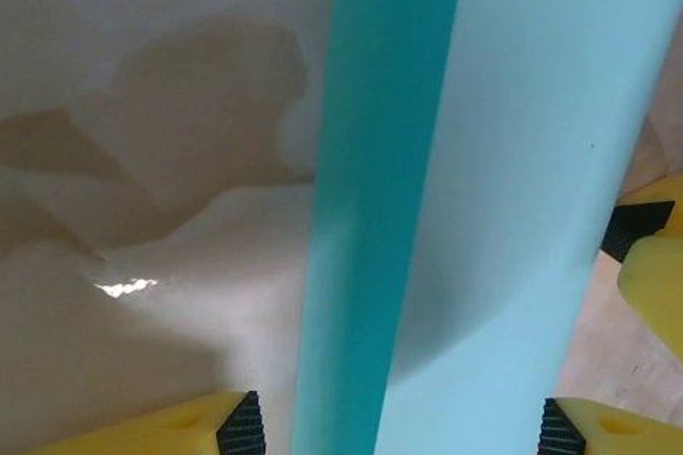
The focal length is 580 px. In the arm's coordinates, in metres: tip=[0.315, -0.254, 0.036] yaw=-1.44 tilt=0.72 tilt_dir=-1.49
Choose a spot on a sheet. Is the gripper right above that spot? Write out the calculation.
Sheet: at (526, 150)
Where the gripper would land: (346, 371)
Offset right in the image ≈ 0.032 m
Offset up in the image ≈ 0.037 m
Image right, in the arm's axes = (cos(yaw), sin(yaw)) = (cos(-1.44), sin(-1.44)) = (0.130, -0.991)
Image up, in the arm's axes = (-sin(yaw), cos(yaw)) = (0.991, 0.130)
Move = offset right × image right + offset up × image up = 0.032 × (0.130, -0.991) + 0.037 × (0.991, 0.130) = (0.041, -0.027) m
Goal = tip + move = (0.315, -0.254) + (0.041, -0.027) = (0.356, -0.281) m
Distance to move = √(0.041² + (-0.027)²) = 0.049 m
Lined up (within 0.02 m)? 0.049 ≥ 0.02, so no
